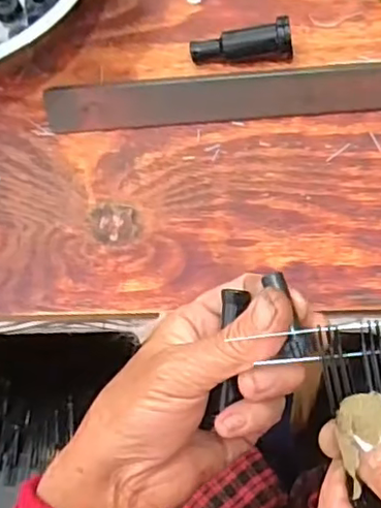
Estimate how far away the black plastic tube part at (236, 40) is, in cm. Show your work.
Edges: (189, 49), (292, 37)
Physical span: about 6.7 cm
Apparent span = sqrt((292 - 189)^2 + (49 - 37)^2) = 104 px
Focal length: about 620 px
Distance = focal length * physical span / apparent span = 620 * 6.7 / 104 = 39.9 cm
